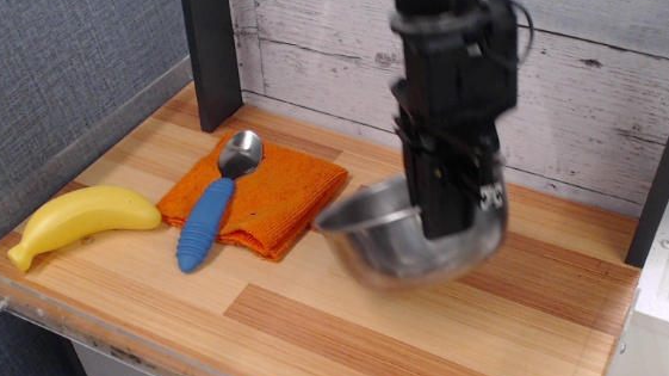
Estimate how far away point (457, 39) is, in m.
0.32
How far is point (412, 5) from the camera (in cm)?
31.2
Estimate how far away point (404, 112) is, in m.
0.39
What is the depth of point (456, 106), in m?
0.33
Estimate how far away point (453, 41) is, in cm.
31.6
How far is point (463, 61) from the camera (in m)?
0.32
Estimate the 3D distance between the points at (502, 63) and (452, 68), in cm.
2.6
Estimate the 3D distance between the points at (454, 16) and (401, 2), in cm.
2.4
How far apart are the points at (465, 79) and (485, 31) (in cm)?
2.2
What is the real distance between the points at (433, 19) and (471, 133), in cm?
5.1
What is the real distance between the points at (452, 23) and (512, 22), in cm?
3.4
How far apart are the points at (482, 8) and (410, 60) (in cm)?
3.8
